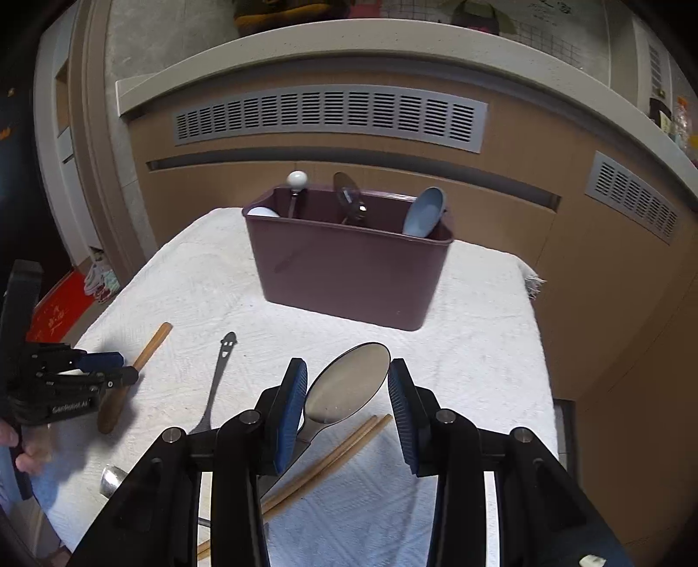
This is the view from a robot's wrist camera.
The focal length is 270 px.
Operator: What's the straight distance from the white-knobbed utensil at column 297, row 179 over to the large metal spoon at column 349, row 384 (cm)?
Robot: Roughly 21.3 cm.
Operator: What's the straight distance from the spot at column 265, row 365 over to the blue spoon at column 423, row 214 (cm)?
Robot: Roughly 20.5 cm.
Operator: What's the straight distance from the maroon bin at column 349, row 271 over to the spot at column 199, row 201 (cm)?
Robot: Roughly 47.7 cm.
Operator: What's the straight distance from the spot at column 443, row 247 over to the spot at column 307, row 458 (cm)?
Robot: Roughly 18.8 cm.
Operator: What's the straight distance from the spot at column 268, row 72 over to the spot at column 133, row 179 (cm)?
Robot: Roughly 49.2 cm.
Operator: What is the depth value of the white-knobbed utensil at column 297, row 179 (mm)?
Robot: Roughly 253 mm.
